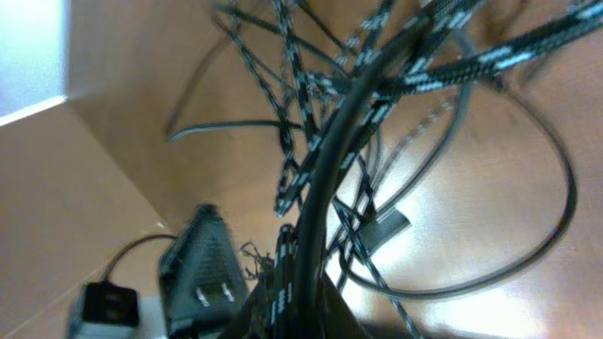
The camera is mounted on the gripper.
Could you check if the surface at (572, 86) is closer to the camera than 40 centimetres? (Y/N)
Y
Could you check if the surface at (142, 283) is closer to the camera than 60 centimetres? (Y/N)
N
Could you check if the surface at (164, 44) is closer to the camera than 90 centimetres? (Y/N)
Y
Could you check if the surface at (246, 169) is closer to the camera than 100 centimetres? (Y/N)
Y
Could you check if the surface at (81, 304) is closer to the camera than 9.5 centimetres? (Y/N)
N
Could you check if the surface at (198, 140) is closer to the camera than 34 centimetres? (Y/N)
N
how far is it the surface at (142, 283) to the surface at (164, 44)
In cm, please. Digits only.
64.7
